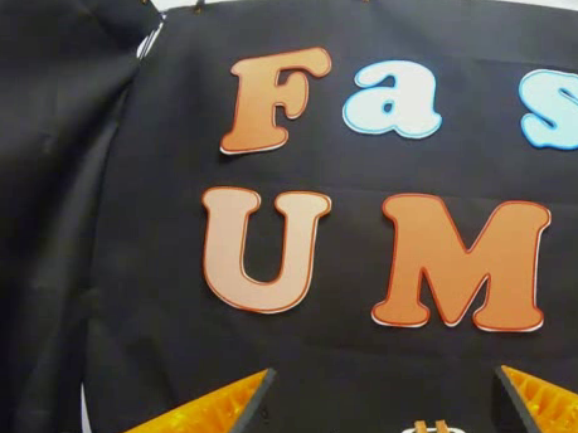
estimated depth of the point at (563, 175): 69.5 centimeters
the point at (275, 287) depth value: 77.4 centimeters
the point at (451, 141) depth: 77.4 centimeters
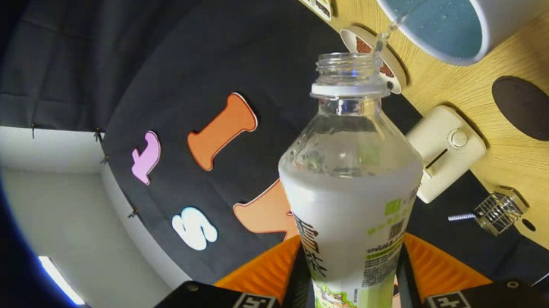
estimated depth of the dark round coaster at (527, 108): 15.5 centimeters
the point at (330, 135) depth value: 8.9 centimeters
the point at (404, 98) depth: 52.0 centimeters
